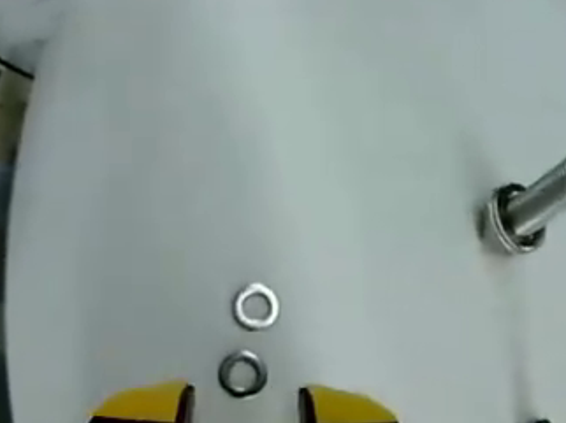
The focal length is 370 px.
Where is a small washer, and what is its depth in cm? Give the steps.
Location: (257, 290)
Edge pixels: (256, 283), (256, 329)
Apparent size = 329 - 283 = 46 px
Real size: about 1.9 cm
Distance = focal length * real size / apparent size = 370 * 1.9 / 46 = 15.3 cm
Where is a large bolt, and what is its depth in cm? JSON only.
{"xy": [519, 211], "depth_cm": 12.7}
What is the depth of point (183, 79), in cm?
19.0
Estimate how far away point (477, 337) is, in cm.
13.6
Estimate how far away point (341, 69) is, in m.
0.188
